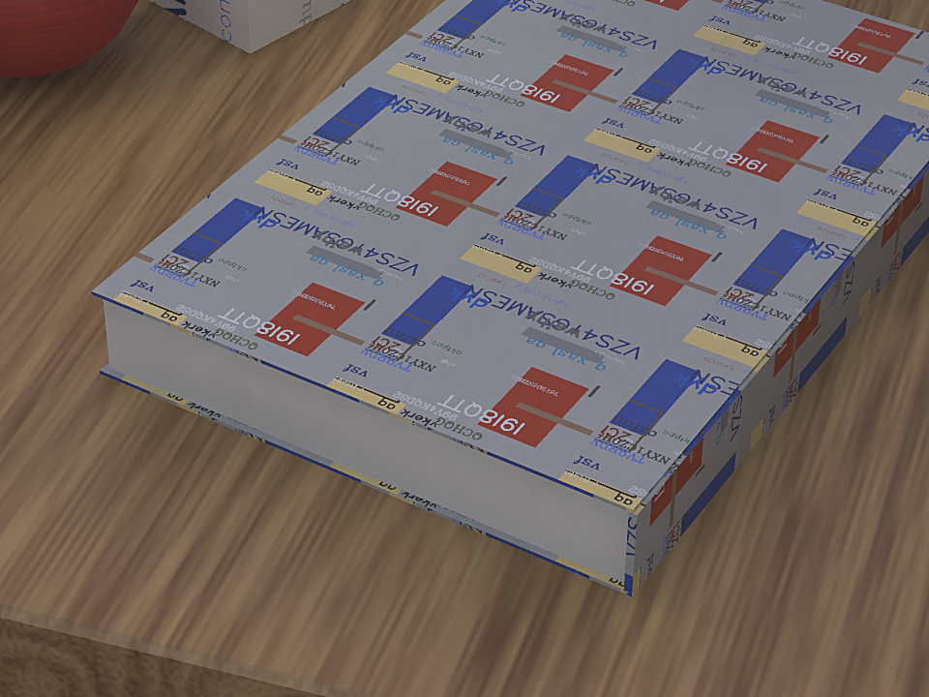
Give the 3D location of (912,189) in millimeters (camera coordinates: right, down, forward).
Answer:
(109, -39, 629)

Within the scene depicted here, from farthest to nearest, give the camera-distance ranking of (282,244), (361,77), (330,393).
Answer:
(361,77) > (282,244) > (330,393)

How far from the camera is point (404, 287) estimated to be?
595mm

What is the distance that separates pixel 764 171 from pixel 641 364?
84mm

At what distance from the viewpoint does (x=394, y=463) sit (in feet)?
1.873

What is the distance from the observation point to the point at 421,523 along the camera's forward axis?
56.7 cm

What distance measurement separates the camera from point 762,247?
0.608m

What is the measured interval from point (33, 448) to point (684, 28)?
0.704ft

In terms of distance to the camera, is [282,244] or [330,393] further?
[282,244]

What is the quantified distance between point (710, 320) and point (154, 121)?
18.4 centimetres

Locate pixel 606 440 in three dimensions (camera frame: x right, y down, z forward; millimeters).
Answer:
(30, 20, 552)

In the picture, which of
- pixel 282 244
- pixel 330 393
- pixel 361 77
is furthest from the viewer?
pixel 361 77

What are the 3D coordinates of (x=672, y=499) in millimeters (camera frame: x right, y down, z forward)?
(44, 32, 551)

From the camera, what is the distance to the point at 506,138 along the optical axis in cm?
64.3

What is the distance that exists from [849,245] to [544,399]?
9.4cm

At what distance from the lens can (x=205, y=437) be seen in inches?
23.22

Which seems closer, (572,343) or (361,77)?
(572,343)

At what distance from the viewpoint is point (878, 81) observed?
0.665m

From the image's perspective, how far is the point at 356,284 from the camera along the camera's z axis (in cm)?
59.5

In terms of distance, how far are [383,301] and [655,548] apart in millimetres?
89

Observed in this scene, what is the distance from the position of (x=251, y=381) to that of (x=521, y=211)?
0.082m

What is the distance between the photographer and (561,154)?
0.638m
